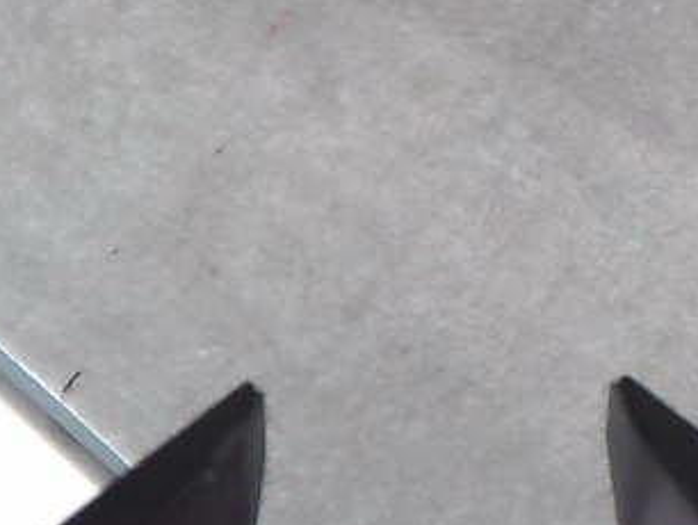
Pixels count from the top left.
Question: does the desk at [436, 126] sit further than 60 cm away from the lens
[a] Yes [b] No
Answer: [b] No

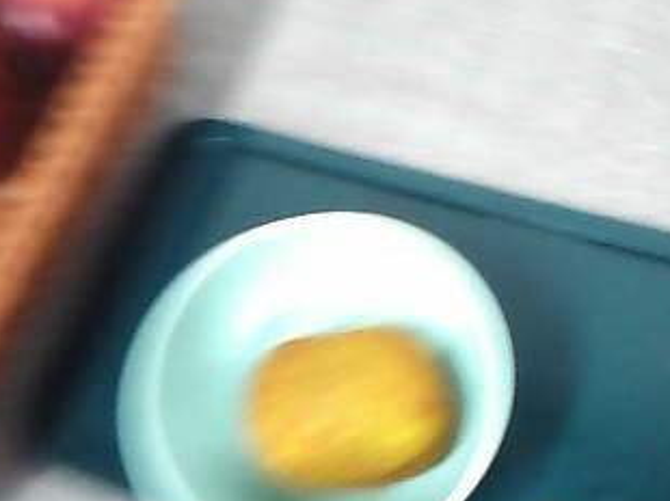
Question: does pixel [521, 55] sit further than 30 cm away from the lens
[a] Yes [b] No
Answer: [a] Yes

